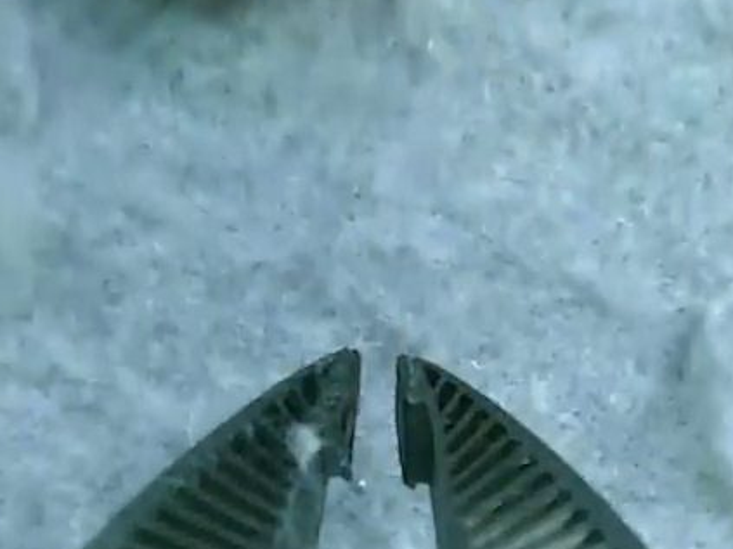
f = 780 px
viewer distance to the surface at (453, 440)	4 in
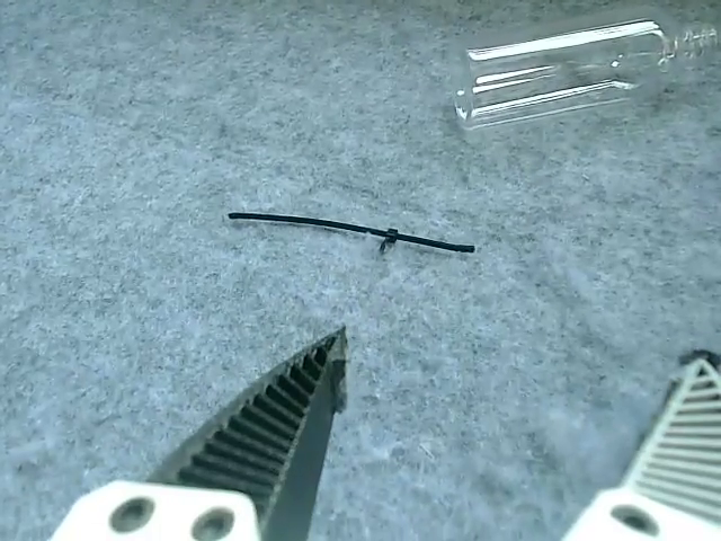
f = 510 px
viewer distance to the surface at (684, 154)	9 in
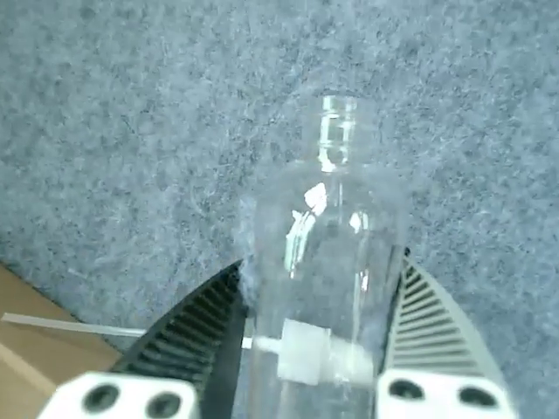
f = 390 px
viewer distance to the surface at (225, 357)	4 in
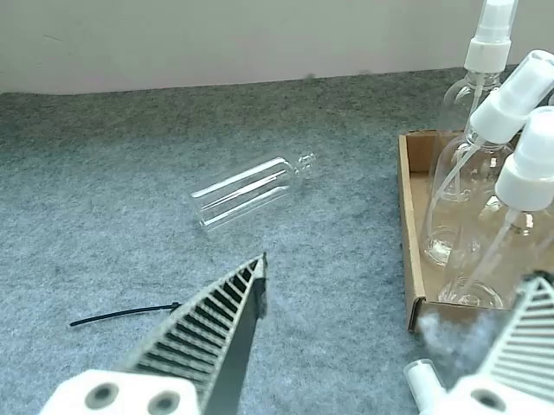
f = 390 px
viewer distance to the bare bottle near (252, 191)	14 in
